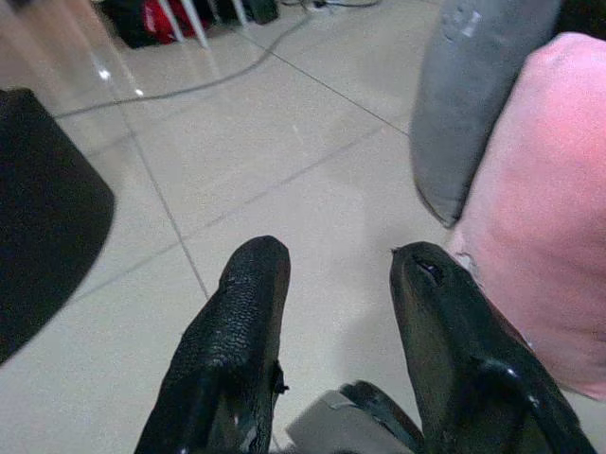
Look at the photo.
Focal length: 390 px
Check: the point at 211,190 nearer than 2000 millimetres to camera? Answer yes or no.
yes
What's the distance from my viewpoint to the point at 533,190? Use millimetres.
424 millimetres
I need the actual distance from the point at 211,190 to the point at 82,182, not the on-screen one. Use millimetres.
284 millimetres
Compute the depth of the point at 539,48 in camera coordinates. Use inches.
19.1 inches
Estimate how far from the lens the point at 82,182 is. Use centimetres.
87.4 centimetres
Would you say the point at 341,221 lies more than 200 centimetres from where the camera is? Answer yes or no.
no
